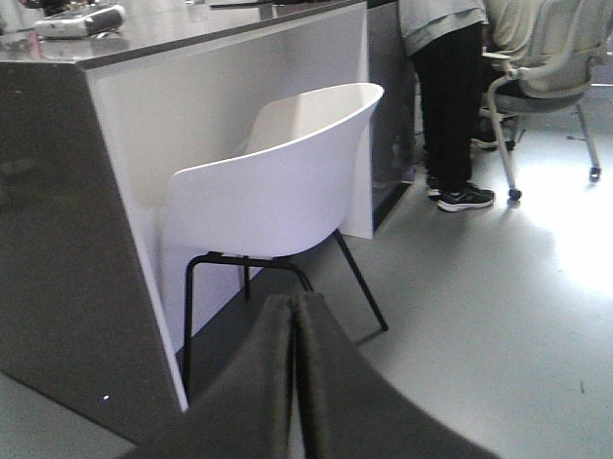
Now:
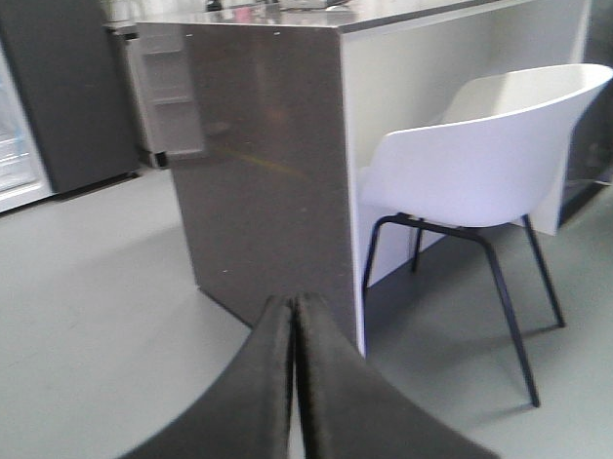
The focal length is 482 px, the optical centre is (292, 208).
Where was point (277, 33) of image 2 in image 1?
[12, 71]
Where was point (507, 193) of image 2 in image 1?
[306, 219]
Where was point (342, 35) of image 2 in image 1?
[85, 71]
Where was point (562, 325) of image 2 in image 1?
[385, 328]
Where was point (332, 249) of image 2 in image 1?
[131, 310]
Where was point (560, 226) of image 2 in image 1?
[376, 229]
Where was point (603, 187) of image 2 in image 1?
[408, 186]
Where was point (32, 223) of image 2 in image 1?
out of view
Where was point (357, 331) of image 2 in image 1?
[177, 393]
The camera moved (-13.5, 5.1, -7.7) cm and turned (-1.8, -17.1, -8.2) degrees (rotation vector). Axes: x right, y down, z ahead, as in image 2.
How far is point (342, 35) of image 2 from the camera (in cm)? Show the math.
Same point in image 1: (85, 71)
Lens distortion: small
With the camera's turn undone = (85, 71) rotated by (1.8, 17.1, 8.2) degrees = (259, 48)
Parallax in x = 259 − 342 = -83 px
Pixels from centre = 259 − 292 = -33 px
Depth = (focal length × move right − pixels from centre × move ahead) / parallax = (482 × (-13.5) − (-33) × (-7.7)) / (-83) = (-6507 − 254.1) / (-83) = -6761.1 / (-83) = 81.5 cm
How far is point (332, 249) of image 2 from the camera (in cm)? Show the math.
Same point in image 1: (131, 310)
Lens distortion: small
With the camera's turn undone = (131, 310) rotated by (1.8, 17.1, 8.2) degrees = (270, 277)
Parallax in x = 270 − 332 = -62 px
Pixels from centre = 270 − 292 = -22 px
Depth = (focal length × move right − pixels from centre × move ahead) / parallax = (482 × (-13.5) − (-22) × (-7.7)) / (-62) = (-6507 − 169.4) / (-62) = -6676.4 / (-62) = 107.7 cm
